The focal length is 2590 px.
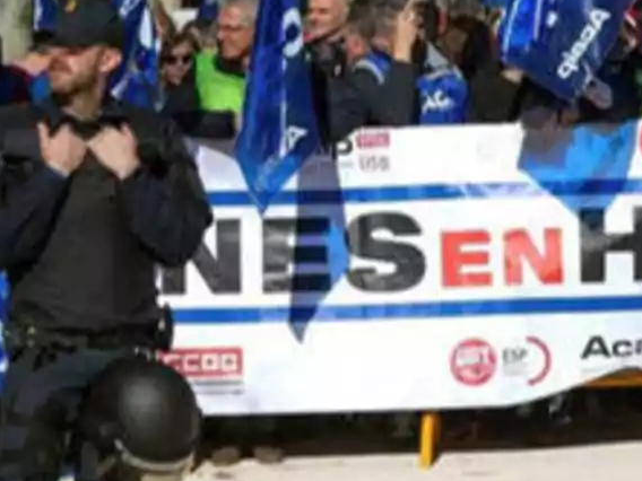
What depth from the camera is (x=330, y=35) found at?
11.7 metres

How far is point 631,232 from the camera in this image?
10754mm

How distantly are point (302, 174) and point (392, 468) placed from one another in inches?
49.8

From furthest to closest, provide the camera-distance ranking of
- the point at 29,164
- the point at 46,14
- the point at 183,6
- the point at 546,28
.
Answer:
the point at 183,6, the point at 46,14, the point at 546,28, the point at 29,164

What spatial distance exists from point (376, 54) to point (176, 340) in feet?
5.47

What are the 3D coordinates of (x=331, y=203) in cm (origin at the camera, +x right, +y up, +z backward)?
(4, 15, -1067)

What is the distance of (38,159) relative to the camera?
6806 millimetres

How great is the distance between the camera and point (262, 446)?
1096 cm

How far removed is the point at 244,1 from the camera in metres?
11.0

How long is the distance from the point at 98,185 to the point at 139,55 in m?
5.67

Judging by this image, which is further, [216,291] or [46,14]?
[46,14]

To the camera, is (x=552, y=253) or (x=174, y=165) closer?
(x=174, y=165)

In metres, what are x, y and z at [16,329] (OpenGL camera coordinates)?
(-0.82, -0.24, -6.98)

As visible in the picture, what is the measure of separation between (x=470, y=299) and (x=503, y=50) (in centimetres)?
104

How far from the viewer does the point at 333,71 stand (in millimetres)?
11009

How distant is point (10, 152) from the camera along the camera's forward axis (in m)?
6.85

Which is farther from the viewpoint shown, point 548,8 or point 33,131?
point 548,8

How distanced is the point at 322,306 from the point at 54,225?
389cm

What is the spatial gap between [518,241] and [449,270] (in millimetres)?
311

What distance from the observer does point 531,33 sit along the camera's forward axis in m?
10.5

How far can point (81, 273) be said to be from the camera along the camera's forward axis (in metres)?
6.89

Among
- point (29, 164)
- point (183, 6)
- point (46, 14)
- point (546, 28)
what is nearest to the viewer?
point (29, 164)

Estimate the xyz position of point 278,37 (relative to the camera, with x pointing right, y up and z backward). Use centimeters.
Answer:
(-17, 81, -1040)
